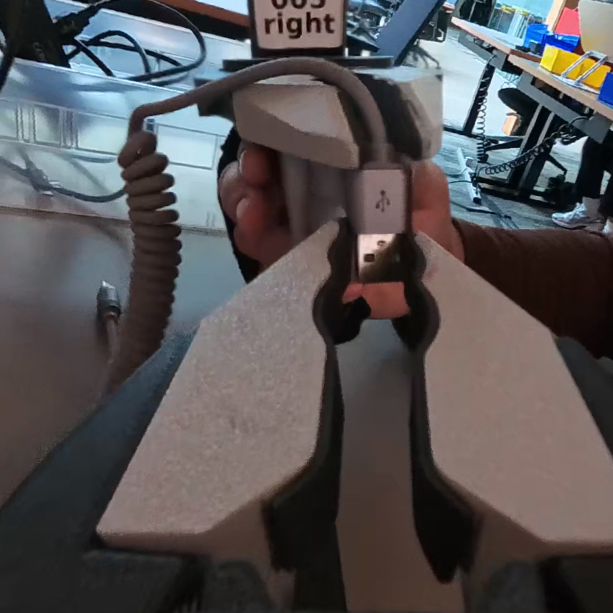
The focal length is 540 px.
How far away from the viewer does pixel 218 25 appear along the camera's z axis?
158.3 cm

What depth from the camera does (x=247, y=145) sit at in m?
0.214

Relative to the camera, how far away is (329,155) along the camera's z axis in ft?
0.412

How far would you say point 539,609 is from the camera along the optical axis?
5.6 centimetres

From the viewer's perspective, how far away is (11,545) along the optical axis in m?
0.070

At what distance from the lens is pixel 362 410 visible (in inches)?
11.78

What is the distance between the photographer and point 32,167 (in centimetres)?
37.5

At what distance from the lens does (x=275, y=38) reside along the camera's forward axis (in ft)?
0.809

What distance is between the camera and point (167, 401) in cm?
8.6
